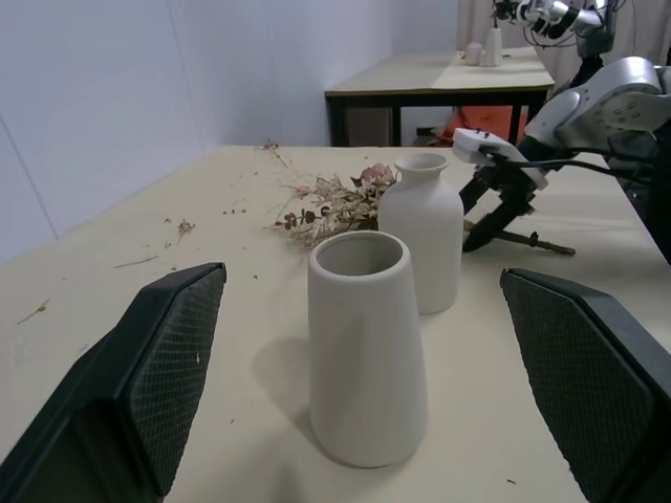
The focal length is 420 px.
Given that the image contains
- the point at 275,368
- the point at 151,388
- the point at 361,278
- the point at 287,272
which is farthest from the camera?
the point at 287,272

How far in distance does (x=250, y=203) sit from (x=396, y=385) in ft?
1.62

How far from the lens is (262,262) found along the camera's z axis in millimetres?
500

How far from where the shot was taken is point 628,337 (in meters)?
0.07

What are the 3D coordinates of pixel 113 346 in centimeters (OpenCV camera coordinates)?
(-3.5, 1.5, 6.5)

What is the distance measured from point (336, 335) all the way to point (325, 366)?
23mm

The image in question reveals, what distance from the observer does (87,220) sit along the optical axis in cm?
68.4

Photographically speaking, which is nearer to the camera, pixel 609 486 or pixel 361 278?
pixel 609 486

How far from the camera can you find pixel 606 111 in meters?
0.38

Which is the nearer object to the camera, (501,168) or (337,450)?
(337,450)

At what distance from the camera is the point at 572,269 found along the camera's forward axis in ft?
1.40

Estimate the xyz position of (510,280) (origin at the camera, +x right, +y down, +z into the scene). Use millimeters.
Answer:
(44, 7, 103)

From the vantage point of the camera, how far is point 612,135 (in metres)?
0.39

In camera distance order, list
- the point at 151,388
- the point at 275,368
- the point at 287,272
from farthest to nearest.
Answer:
the point at 287,272 > the point at 275,368 > the point at 151,388

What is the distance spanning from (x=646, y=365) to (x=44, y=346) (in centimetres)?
48.0

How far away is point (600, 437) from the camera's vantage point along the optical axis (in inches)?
2.63

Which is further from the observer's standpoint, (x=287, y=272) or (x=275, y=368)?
(x=287, y=272)

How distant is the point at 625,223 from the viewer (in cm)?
50.7

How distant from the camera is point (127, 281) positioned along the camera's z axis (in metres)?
0.49

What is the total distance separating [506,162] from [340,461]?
0.30 m

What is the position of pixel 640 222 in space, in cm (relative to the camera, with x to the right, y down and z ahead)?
(37.7, -3.8, 50.5)

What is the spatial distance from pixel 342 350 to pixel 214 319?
139mm
